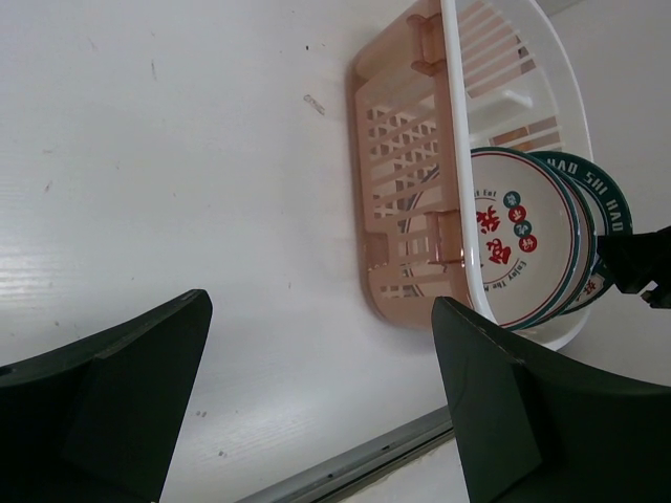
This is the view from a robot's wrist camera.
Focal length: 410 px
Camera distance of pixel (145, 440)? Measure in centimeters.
Somewhere near 10.3 cm.
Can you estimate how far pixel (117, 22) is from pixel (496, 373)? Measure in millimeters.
~387 mm
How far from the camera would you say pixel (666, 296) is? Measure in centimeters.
I'd estimate 37.8 cm.
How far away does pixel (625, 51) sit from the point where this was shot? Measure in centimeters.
Somewhere near 76.2 cm.
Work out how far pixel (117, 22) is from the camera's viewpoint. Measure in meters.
The depth is 0.331 m.
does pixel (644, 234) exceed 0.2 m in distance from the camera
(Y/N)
Y
